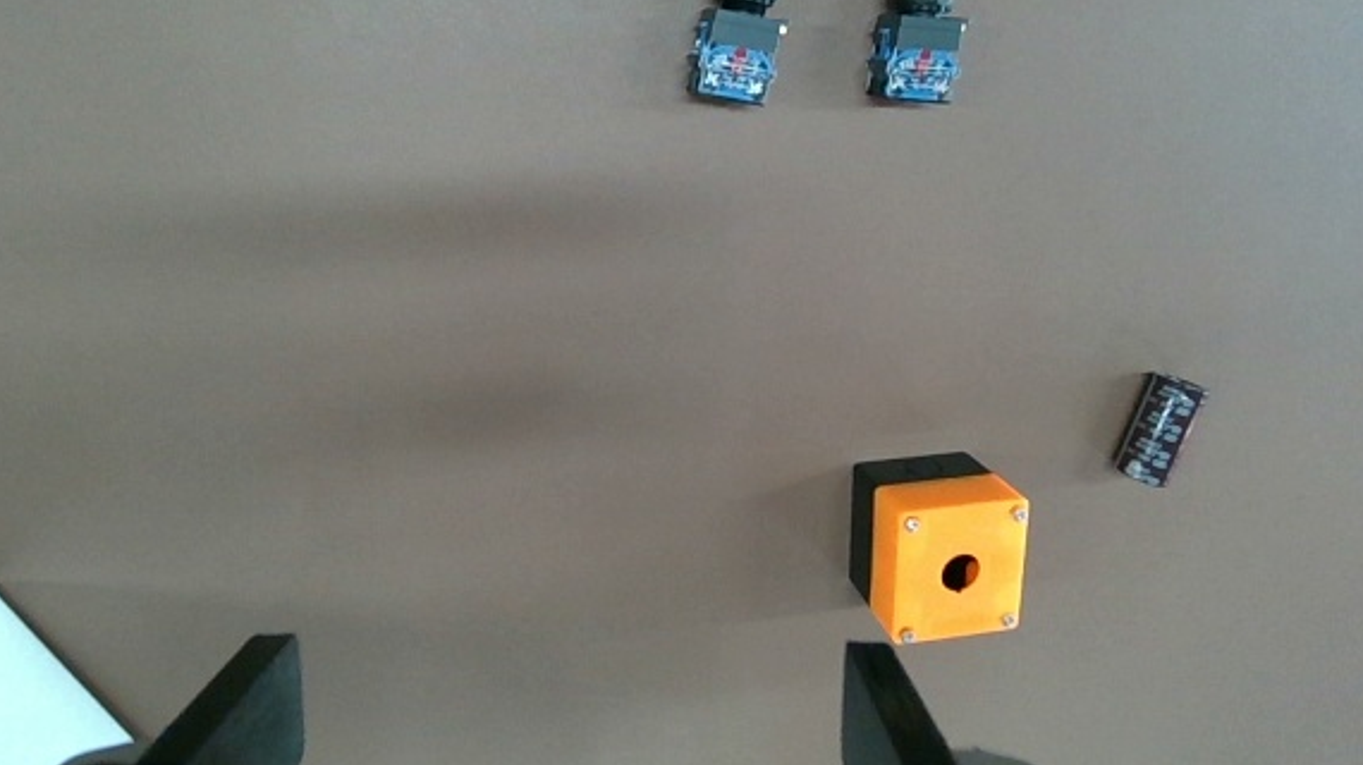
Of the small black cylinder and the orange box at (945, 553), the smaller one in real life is the small black cylinder.
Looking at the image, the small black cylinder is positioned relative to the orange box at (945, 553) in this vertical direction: up.
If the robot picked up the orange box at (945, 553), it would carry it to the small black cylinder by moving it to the right in the frame.
